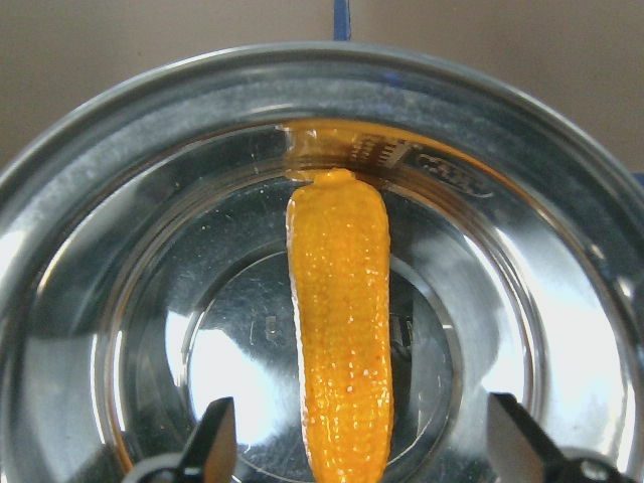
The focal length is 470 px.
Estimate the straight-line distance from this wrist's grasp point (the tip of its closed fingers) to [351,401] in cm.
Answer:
3.1

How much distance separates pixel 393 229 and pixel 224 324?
94 millimetres

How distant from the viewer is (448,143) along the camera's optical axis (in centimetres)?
12.6

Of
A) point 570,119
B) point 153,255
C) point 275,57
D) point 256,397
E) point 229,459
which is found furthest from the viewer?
point 570,119

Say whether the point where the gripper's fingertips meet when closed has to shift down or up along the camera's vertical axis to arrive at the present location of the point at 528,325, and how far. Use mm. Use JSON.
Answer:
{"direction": "up", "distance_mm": 23}

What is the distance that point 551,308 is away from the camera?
0.177 metres

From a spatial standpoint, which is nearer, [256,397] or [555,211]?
[555,211]

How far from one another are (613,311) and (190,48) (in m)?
0.237

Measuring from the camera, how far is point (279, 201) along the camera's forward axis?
0.714 feet

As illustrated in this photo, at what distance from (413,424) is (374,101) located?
0.553ft

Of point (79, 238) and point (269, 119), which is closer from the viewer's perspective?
point (269, 119)

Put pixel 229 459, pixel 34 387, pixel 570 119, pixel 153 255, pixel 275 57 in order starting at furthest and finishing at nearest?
1. pixel 570 119
2. pixel 153 255
3. pixel 34 387
4. pixel 229 459
5. pixel 275 57

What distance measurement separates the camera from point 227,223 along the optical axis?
0.218 metres

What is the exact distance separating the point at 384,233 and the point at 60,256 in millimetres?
117

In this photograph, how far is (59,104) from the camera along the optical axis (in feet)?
0.855

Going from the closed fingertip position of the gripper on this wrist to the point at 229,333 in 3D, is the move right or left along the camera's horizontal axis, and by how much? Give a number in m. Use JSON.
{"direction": "left", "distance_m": 0.058}

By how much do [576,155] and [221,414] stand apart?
0.121m

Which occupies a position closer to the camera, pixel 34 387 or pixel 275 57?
pixel 275 57

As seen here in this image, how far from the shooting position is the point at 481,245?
0.198m

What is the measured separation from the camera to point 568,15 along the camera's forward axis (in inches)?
9.98

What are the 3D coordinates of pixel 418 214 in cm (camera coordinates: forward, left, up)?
(21.1, -4.2, 1.2)

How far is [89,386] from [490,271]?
17.7 cm

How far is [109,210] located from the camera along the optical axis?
0.155 meters

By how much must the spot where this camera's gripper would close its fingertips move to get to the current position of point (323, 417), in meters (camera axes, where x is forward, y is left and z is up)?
(0.031, 0.012, -0.014)

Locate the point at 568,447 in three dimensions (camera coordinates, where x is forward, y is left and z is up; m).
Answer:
(0.161, -0.084, -0.071)

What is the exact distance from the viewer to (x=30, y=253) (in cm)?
13.1

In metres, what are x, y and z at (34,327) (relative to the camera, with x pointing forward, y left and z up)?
(0.157, 0.098, -0.029)
